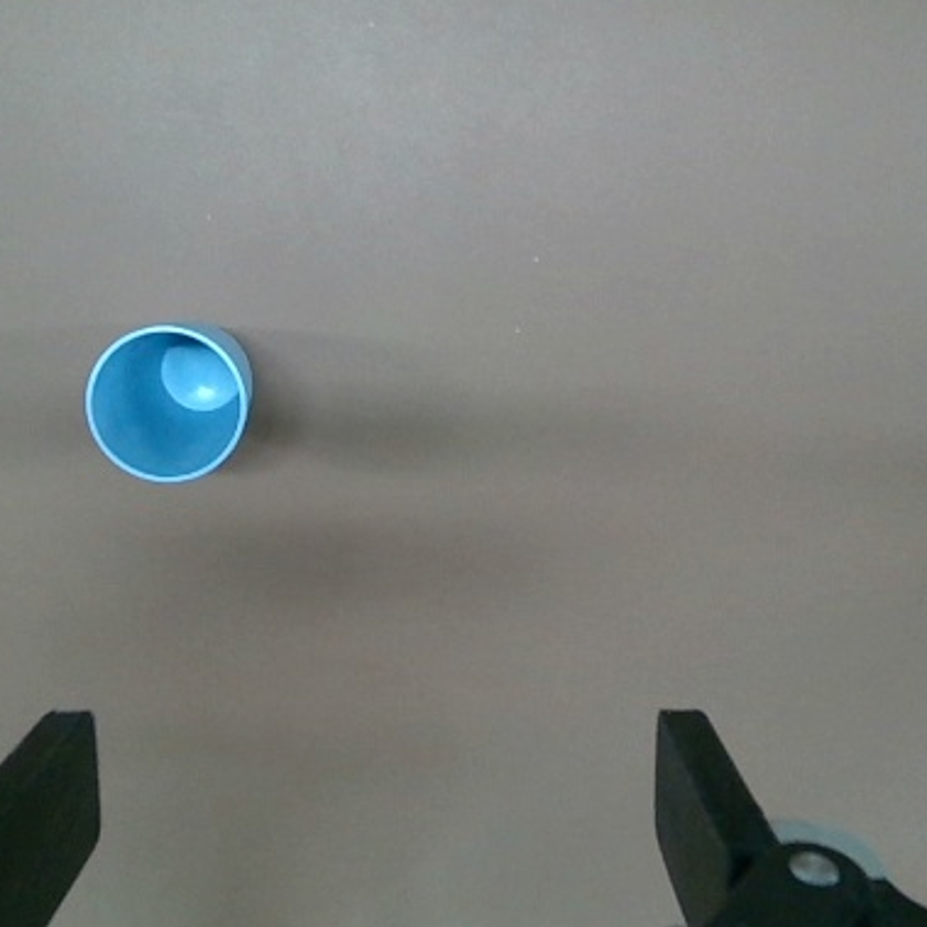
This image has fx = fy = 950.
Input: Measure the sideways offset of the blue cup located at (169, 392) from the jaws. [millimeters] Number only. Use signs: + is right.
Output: -149
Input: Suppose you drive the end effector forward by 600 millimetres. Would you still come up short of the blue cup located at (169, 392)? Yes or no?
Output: no
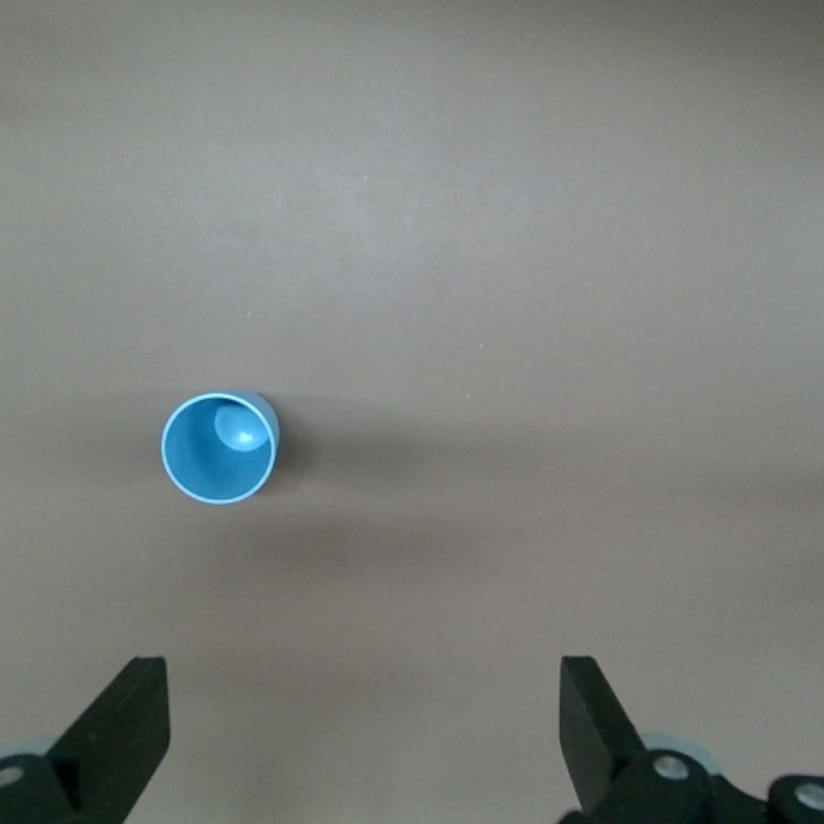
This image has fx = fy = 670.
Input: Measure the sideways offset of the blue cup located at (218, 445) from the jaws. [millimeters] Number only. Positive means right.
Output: -146
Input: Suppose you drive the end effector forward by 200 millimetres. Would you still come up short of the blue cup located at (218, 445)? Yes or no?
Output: yes
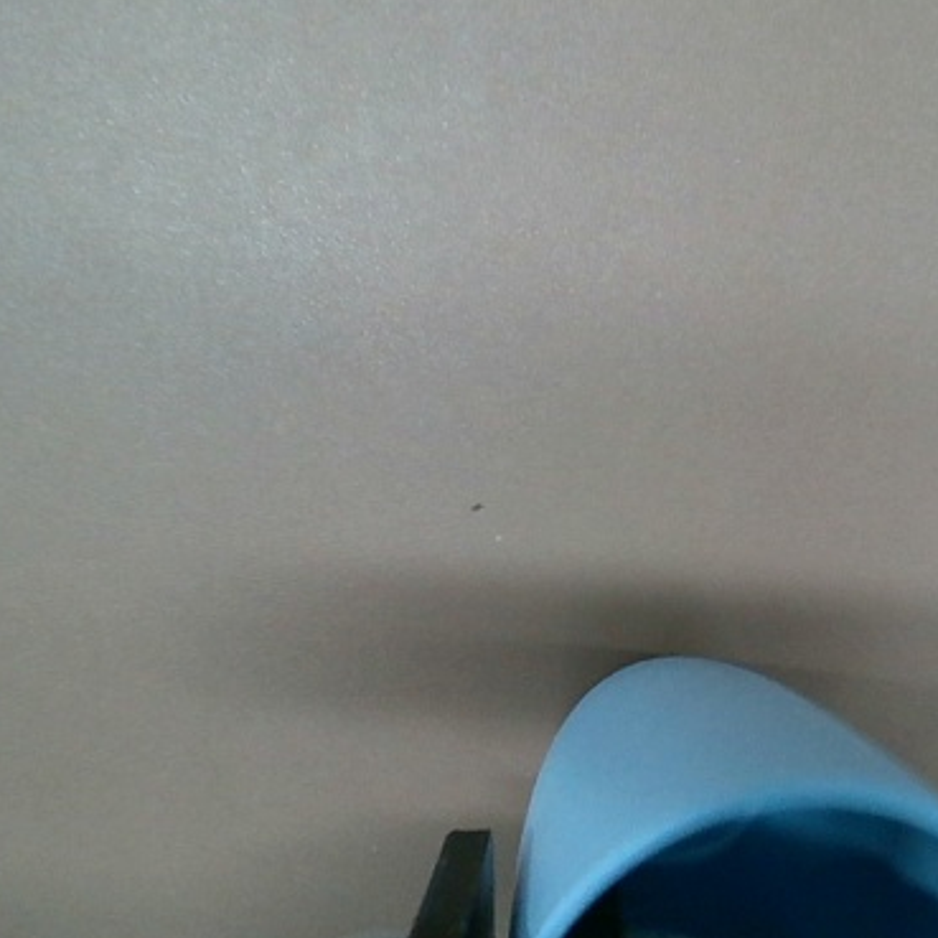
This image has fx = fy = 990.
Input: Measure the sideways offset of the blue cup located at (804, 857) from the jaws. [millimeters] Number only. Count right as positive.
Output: 52
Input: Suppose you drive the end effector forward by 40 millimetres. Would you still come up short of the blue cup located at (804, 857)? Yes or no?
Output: no
